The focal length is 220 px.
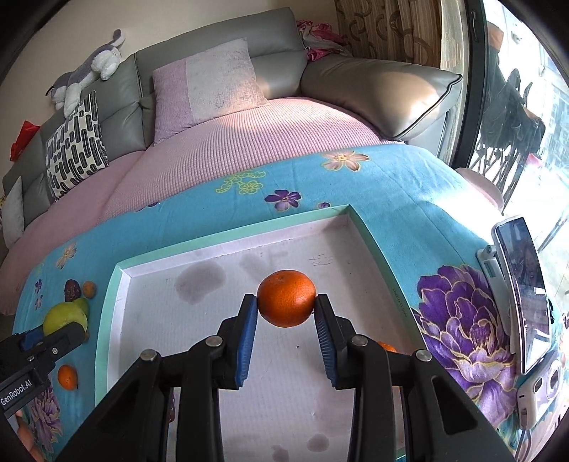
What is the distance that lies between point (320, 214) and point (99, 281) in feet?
1.111

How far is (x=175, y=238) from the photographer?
0.897 feet

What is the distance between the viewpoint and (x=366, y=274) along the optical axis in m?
0.198

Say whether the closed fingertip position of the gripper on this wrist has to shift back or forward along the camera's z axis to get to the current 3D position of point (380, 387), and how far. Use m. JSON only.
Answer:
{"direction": "back", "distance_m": 0.080}

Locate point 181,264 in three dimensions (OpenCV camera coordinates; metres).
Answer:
(-0.121, 0.024, 0.238)

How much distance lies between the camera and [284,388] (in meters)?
0.145

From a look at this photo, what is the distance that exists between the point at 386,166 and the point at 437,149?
32.5cm

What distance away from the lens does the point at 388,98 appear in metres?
0.379

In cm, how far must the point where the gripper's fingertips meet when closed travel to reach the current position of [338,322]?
4.7

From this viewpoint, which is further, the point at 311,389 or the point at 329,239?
the point at 329,239

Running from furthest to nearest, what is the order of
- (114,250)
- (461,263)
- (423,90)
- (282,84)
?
(282,84)
(423,90)
(114,250)
(461,263)

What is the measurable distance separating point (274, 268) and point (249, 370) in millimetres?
104

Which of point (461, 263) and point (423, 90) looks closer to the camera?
point (461, 263)

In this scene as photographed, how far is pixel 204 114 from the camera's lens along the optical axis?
58.1cm

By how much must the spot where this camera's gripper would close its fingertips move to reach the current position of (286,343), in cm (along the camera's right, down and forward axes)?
(0.1, 4.6, 4.0)

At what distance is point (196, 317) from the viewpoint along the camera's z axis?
19.4 cm

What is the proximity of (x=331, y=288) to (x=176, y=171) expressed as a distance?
0.399 m

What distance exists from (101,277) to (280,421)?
12.64 inches

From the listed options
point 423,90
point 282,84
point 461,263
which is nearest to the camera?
point 461,263

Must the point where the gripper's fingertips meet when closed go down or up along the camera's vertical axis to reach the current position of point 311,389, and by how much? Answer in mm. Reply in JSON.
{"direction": "down", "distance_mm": 76}

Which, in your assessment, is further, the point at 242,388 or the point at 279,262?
the point at 279,262

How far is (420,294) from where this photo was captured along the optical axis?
172 millimetres

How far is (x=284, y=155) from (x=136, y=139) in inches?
31.22

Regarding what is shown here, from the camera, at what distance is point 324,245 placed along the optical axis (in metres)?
0.229

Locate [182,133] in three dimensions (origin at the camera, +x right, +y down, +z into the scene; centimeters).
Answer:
(-32.1, -35.3, 57.6)

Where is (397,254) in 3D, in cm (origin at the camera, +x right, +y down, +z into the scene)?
(11.9, 1.0, 20.5)

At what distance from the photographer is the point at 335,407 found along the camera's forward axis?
12.9 centimetres
